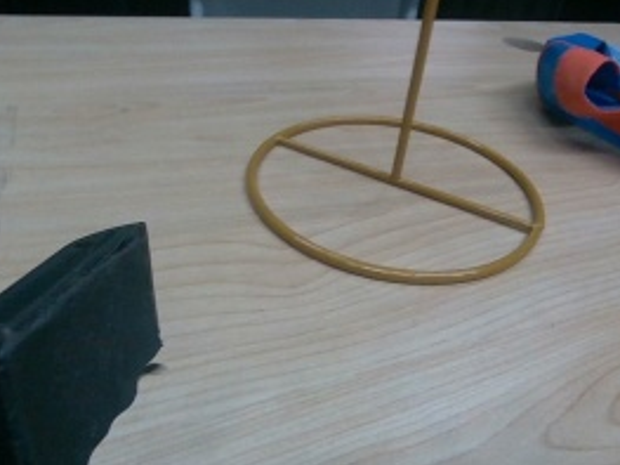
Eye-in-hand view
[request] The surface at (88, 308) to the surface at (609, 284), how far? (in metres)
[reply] Approx. 0.228m
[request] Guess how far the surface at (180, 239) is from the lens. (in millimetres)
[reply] Approx. 231mm
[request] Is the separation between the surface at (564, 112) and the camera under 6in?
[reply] No
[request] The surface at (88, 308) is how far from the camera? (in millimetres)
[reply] Approx. 73mm
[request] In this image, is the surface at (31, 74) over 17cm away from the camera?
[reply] Yes
